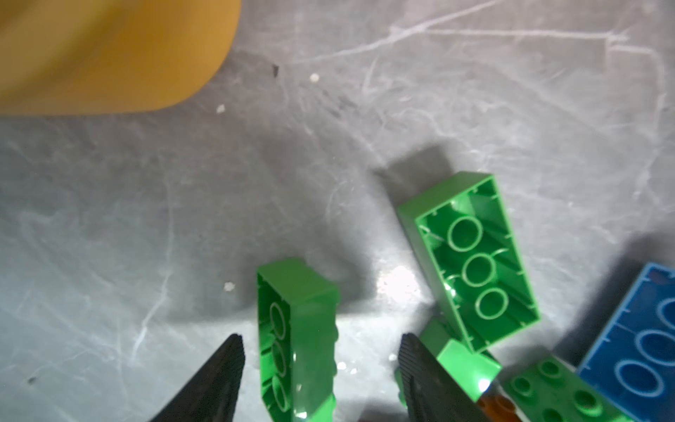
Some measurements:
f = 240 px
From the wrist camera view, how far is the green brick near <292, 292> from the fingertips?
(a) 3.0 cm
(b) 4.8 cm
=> (a) 3.0 cm
